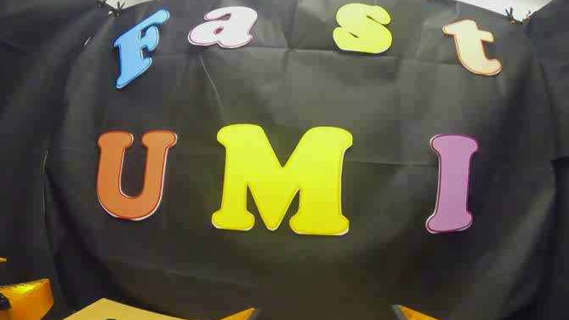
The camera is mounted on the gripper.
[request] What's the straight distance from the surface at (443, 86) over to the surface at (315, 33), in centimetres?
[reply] approx 45.7 cm
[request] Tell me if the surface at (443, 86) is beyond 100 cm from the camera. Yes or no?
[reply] No
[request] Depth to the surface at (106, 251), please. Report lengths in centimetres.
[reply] Maybe 70.6 cm.
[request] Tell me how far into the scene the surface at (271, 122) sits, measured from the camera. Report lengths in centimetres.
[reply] 74.8 cm from the camera.
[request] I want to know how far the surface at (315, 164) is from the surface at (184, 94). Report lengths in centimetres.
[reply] Around 47.2 cm, point to point.
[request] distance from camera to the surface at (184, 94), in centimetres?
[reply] Roughly 78.8 cm.
